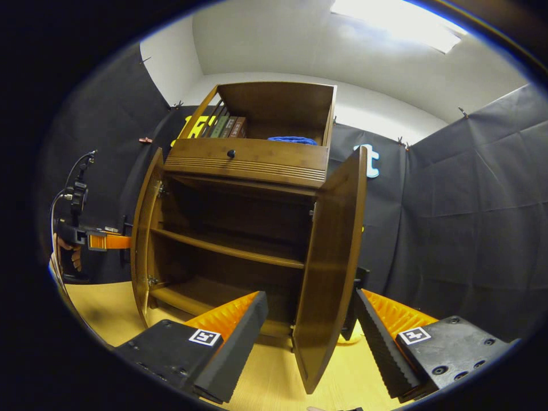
Q1. I wonder if point column 370, row 288 is further away from the camera than point column 358, row 157. Return a boolean.
A1. True

Q2. At which pixel can you see a tall wooden shoe cabinet, and how far away, in inches? Write "absent" for anything that's not in the picture.
A2. column 245, row 228, 34.1 inches

Q3. Which one's further back, point column 459, row 181 or point column 330, row 323?
A3. point column 459, row 181

